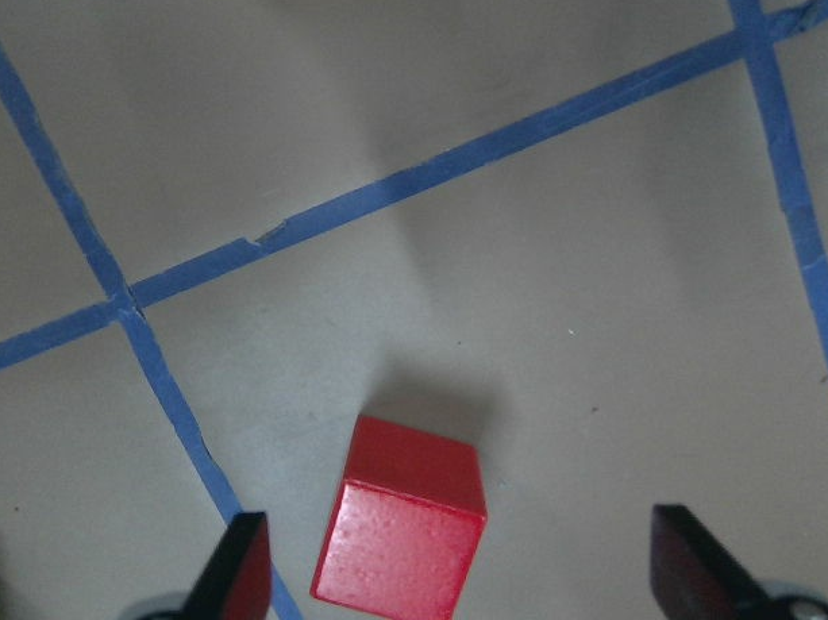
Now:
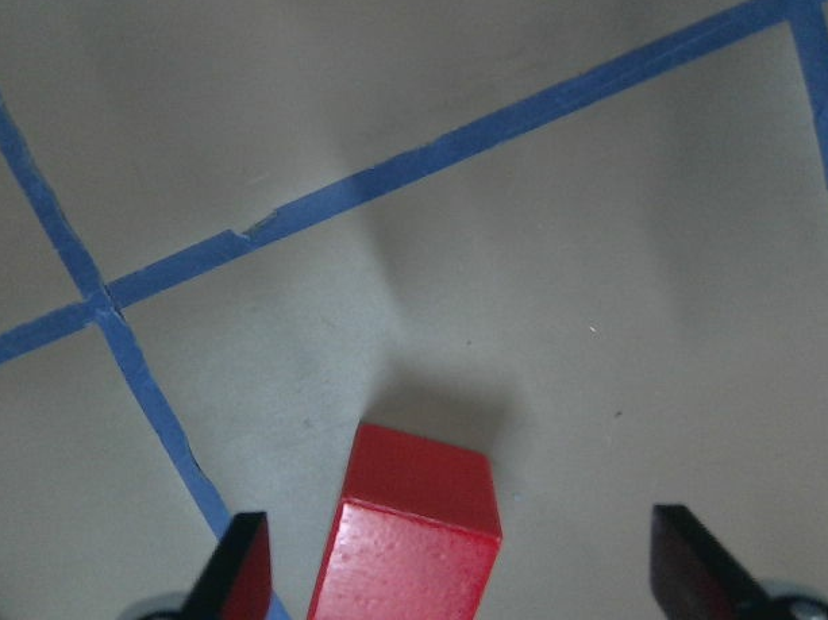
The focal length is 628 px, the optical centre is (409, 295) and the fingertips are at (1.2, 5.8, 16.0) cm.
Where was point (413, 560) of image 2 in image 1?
[407, 536]
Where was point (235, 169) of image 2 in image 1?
[249, 183]
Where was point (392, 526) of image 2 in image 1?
[388, 505]
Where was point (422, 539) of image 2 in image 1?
[415, 517]
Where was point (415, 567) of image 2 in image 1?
[409, 543]
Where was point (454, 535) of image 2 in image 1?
[444, 514]
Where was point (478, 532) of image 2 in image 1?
[466, 512]
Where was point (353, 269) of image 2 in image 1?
[354, 274]
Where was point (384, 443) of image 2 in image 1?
[381, 433]
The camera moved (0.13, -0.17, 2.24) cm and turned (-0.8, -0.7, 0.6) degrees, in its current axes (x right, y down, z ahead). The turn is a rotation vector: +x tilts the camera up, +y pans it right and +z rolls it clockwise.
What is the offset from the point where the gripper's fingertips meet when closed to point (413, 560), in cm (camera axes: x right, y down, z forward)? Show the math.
Match in image 1: (407, 536)
Lens distortion: small
Corrected for the turn = (407, 536) rotated by (0.8, 0.7, -0.6) degrees = (417, 526)
Parallax in y = 526 − 560 = -34 px
Pixels from centre = 526 − 295 = 231 px
Depth = (focal length × move down − pixels from centre × move ahead) / parallax = (628 × (-0.17) − 231 × 2.24) / (-34) = (-106.76 − 517.44) / (-34) = -624.2 / (-34) = 18.4 cm
Right of the camera = (x − centre x) × depth / focal length = (413 − 409) × 18.4 / 628 = 0.1 cm
Down from the camera = (y − centre y) × depth / focal length = (560 − 295) × 18.4 / 628 = 7.8 cm
From the fingertips = (right, down, depth) − fingertips = (0.1, 7.8, 18.4) − (1.2, 5.8, 16.0) = (-1.1, 2.0, 2.4) cm
Between the fingers? no
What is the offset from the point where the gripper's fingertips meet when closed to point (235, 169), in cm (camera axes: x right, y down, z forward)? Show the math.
Match in image 1: (249, 183)
Lens distortion: small
Corrected for the turn = (249, 183) rotated by (0.8, 0.7, -0.6) degrees = (256, 176)
Parallax in x = 256 − 235 = 21 px
Pixels from centre = 256 − 409 = -153 px
Depth = (focal length × move right − pixels from centre × move ahead) / parallax = (628 × 0.13 − (-153) × 2.24) / 21 = (81.64 − (-342.72)) / 21 = 424.36 / 21 = 20.2 cm
Right of the camera = (x − centre x) × depth / focal length = (235 − 409) × 20.2 / 628 = -5.6 cm
Down from the camera = (y − centre y) × depth / focal length = (169 − 295) × 20.2 / 628 = -4.1 cm
From the fingertips = (right, down, depth) − fingertips = (-5.6, -4.1, 20.2) − (1.2, 5.8, 16.0) = (-6.8, -9.9, 4.2) cm
Between the fingers? no
